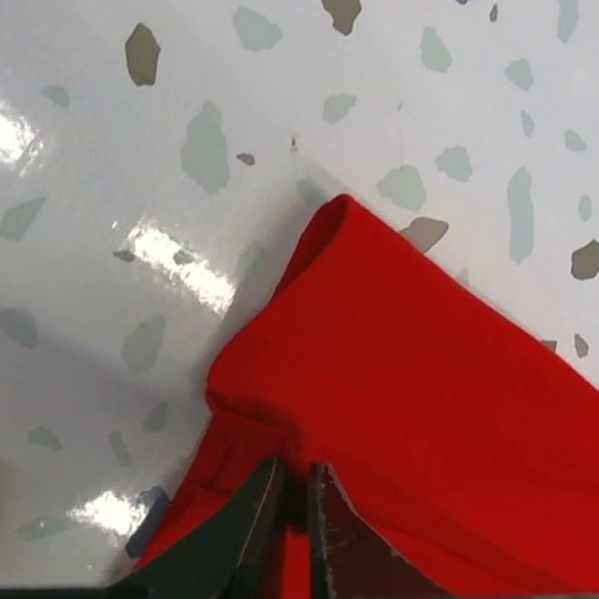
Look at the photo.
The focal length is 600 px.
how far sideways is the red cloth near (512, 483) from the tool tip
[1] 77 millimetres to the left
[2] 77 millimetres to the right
2
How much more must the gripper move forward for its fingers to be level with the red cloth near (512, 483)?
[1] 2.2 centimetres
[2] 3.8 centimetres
2
